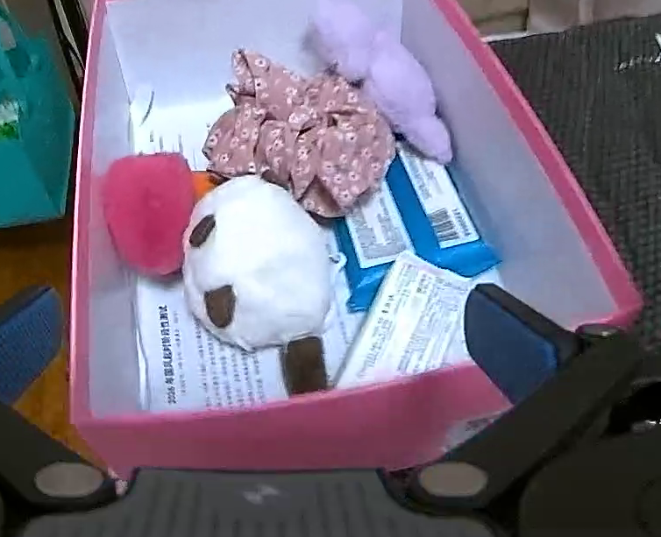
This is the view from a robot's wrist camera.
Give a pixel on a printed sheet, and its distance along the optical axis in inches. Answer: column 214, row 369, 12.7 inches
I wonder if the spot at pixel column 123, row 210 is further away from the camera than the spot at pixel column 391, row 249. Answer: No
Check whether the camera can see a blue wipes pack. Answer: Yes
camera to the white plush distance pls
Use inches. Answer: 11.7 inches
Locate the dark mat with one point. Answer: column 621, row 101
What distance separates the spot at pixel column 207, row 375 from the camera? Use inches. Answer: 12.6 inches
